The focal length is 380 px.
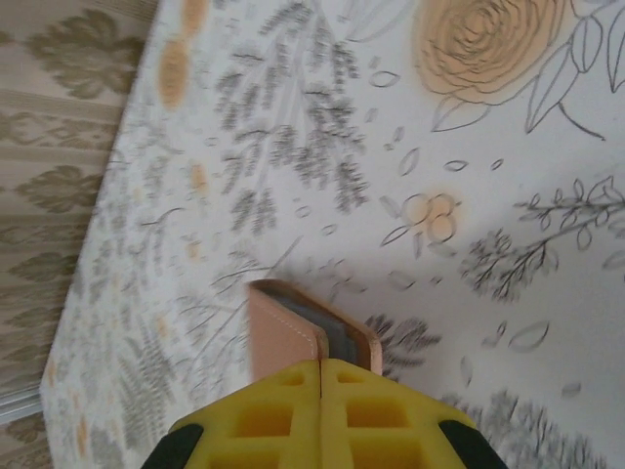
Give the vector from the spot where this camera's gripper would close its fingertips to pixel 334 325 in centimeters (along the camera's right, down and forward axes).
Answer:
(0.5, -0.8, 2.2)

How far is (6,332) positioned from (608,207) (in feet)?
2.195

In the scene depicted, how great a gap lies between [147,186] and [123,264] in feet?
0.285

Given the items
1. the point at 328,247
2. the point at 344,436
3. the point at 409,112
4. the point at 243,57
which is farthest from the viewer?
the point at 243,57

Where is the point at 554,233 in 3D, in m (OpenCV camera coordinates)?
(0.056, 0.000, 0.089)

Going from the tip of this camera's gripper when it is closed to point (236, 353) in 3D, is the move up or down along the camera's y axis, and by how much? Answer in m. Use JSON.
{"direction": "down", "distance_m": 0.025}

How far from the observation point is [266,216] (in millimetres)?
168

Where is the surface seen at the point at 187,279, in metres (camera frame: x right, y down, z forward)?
(-0.076, 0.027, 0.228)

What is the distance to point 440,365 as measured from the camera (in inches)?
4.44

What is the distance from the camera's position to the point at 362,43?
12.3 centimetres

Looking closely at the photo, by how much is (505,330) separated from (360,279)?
0.049 m

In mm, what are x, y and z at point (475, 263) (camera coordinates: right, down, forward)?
(43, 8, 103)

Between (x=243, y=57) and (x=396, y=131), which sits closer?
(x=396, y=131)

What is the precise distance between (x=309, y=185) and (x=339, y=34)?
5.3 centimetres

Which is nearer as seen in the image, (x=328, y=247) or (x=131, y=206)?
(x=328, y=247)

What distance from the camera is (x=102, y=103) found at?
0.282 metres

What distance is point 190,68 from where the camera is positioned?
20.5 cm

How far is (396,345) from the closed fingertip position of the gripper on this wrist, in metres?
0.039

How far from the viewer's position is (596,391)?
8.5 centimetres

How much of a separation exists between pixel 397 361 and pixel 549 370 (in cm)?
4.5

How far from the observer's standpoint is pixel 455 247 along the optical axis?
0.107 meters

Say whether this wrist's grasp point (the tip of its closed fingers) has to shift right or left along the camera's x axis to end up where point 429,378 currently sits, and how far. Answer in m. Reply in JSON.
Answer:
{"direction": "right", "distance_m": 0.034}

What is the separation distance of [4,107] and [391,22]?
272 mm

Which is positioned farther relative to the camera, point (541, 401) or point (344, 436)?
point (541, 401)

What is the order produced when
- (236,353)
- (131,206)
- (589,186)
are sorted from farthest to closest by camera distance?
(131,206), (236,353), (589,186)

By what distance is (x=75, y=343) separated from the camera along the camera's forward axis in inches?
18.03

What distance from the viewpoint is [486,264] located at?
0.101m
